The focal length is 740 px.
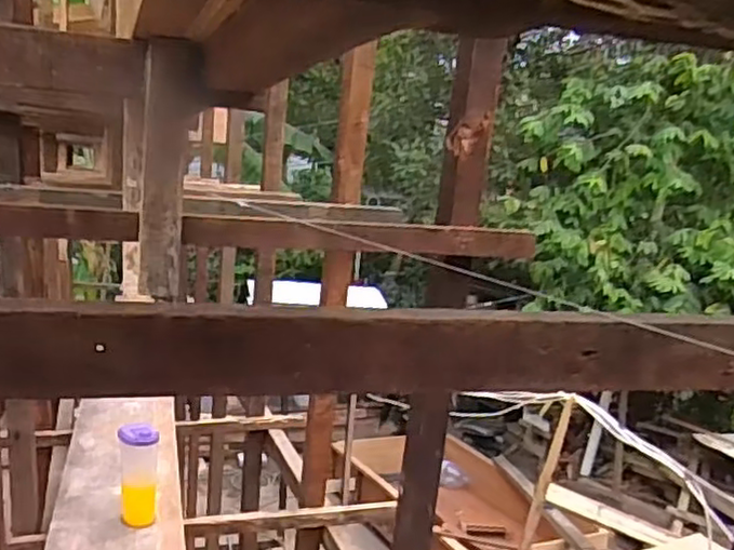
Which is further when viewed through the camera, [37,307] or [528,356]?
[528,356]

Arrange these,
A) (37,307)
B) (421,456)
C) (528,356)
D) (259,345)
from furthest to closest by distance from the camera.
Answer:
(421,456) → (528,356) → (259,345) → (37,307)

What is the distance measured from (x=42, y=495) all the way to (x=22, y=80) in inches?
58.81

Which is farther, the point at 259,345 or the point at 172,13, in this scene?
the point at 172,13

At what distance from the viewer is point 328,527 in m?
1.766

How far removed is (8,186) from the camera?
1.388 metres

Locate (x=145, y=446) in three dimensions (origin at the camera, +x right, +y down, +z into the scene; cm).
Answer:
(-48.6, 37.9, 155.3)

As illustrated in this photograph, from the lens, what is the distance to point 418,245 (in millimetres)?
1151

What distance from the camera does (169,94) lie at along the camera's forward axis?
2.983ft

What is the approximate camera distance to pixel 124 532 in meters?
1.537

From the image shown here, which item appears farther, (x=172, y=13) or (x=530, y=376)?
(x=172, y=13)

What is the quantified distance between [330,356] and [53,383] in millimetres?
128

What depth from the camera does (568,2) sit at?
0.343m

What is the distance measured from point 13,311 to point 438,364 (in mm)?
203

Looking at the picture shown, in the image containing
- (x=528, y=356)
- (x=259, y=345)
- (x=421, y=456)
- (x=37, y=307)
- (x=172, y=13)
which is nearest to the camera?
(x=37, y=307)

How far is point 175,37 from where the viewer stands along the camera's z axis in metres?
0.887

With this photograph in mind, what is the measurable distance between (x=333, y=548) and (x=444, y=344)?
4.891 feet

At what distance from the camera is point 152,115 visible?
35.68 inches

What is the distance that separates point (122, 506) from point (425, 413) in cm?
81.8

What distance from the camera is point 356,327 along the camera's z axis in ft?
1.181

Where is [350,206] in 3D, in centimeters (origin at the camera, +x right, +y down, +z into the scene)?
(-4.1, -14.6, 167.7)

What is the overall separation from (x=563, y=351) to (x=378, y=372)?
104 mm

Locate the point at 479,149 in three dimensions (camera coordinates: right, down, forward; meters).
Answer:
(0.166, -0.182, 1.140)
